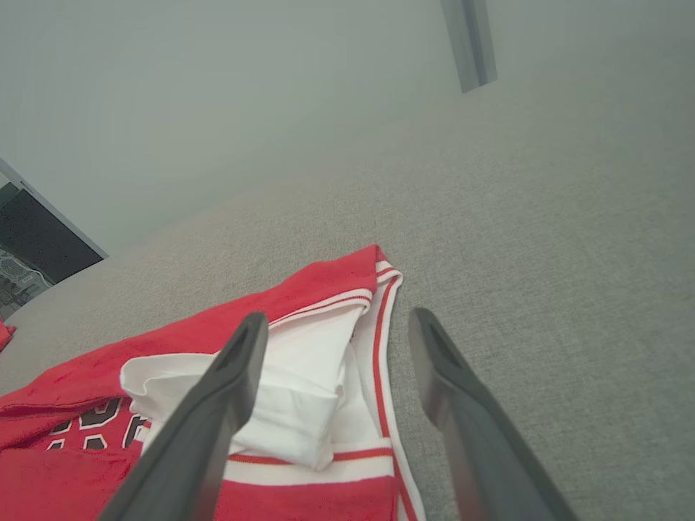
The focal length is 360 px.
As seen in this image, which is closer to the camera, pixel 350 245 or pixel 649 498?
pixel 649 498

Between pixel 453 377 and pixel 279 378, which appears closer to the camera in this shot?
pixel 453 377

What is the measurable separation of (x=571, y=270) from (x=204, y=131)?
0.746 metres

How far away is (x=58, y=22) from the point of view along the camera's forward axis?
24.34 inches

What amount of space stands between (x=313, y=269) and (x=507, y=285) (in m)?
0.116

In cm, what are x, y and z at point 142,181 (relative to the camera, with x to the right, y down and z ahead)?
(-47.5, -18.3, 82.0)

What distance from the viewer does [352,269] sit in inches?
8.85

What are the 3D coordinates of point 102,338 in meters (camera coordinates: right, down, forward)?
(-0.238, 0.075, 0.330)

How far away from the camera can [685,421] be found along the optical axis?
0.424 feet

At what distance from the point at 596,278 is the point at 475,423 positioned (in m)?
0.151

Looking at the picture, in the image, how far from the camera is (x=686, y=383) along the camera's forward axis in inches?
5.40

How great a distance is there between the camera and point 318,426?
0.480ft

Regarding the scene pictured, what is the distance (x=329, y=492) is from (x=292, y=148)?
28.34 inches

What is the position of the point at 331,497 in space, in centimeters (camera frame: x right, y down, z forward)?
(-0.7, 10.1, 14.3)

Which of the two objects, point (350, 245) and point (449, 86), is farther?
point (449, 86)

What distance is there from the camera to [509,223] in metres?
0.226

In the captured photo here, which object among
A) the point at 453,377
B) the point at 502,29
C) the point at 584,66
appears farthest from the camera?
the point at 502,29

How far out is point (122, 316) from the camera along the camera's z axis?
1.126 feet

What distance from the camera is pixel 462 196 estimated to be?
262mm

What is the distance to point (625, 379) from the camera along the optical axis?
146 millimetres

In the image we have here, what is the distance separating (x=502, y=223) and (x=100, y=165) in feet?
2.901

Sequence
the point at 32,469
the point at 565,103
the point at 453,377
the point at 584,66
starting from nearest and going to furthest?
the point at 453,377, the point at 32,469, the point at 565,103, the point at 584,66

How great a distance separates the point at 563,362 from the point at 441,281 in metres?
0.076
